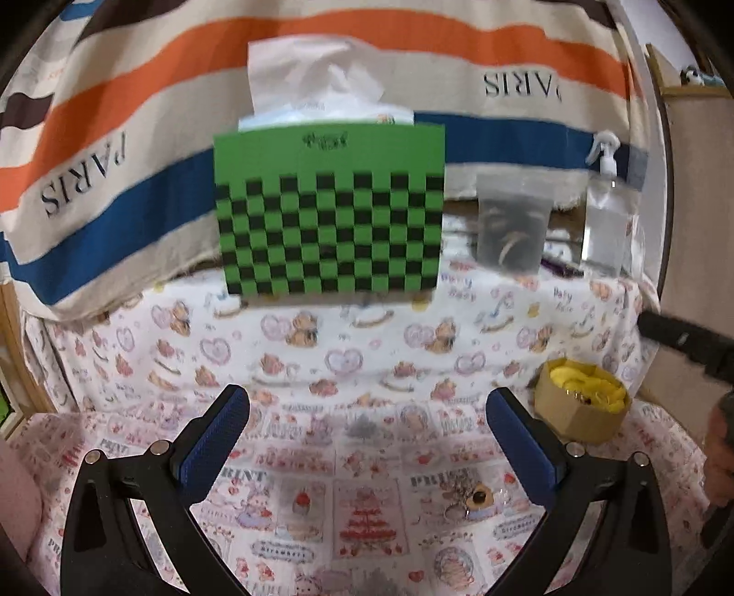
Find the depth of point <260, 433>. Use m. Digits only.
0.243
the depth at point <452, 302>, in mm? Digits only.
251
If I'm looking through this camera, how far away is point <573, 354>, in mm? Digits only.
288
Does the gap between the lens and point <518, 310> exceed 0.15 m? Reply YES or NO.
YES.
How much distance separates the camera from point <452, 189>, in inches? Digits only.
12.2
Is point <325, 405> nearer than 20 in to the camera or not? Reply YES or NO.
YES.
